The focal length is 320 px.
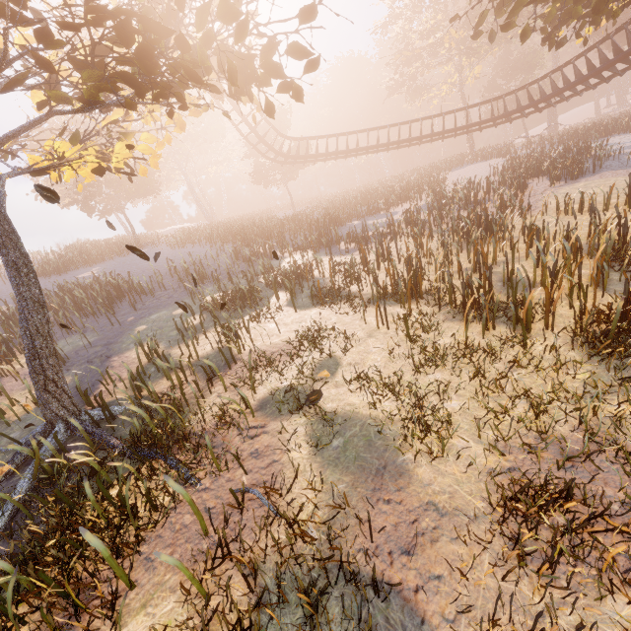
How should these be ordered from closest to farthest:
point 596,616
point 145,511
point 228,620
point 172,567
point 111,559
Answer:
point 596,616 → point 228,620 → point 111,559 → point 172,567 → point 145,511

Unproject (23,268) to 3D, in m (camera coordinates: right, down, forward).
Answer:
(-5.70, -0.91, 6.15)

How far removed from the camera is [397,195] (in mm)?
25703

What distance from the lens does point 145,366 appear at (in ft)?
31.7

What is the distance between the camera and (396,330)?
8008 mm

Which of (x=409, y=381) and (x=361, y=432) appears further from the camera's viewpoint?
(x=409, y=381)

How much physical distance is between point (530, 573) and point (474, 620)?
77cm

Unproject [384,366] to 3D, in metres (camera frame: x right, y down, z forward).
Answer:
(1.55, 1.15, 7.14)

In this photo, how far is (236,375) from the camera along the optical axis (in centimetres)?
821

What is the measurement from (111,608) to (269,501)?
2135 millimetres

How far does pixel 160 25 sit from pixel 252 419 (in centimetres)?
628

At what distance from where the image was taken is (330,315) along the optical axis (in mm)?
10195

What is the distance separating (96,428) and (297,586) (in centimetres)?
559

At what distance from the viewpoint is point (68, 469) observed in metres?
6.29

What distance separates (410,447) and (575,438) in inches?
88.7

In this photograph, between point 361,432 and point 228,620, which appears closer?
point 228,620

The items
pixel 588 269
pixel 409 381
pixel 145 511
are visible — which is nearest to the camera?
pixel 145 511

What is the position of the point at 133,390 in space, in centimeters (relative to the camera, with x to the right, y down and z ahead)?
(-464, 192, 804)

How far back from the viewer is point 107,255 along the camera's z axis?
30.9m

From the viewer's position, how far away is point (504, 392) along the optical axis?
5426mm

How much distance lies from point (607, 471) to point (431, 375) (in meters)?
2.92

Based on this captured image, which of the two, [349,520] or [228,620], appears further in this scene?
[349,520]

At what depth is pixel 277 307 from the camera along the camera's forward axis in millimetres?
11312
